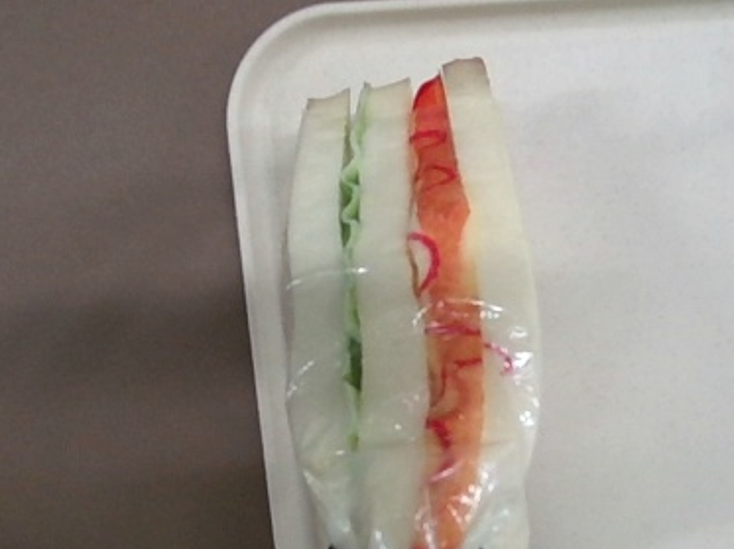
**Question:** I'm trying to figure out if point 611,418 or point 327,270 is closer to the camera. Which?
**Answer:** Point 327,270

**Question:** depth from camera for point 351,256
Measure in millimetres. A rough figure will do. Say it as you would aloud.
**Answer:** One hundred fifty-three millimetres

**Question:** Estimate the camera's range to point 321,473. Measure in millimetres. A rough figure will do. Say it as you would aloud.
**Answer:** One hundred thirty-three millimetres

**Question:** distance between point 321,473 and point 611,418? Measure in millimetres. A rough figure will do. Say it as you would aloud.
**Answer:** One hundred thirty-eight millimetres

